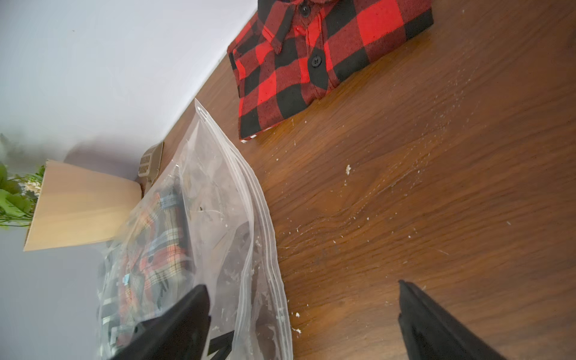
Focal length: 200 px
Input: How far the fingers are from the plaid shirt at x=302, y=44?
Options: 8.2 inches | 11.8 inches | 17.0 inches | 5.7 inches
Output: 11.8 inches
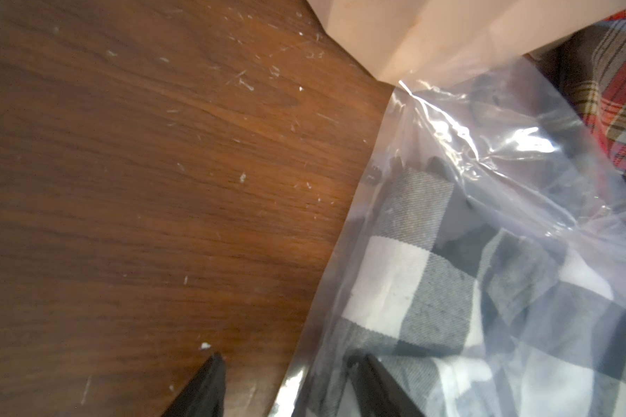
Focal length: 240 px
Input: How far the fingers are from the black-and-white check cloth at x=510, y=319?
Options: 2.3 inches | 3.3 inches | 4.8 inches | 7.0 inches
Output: 4.8 inches
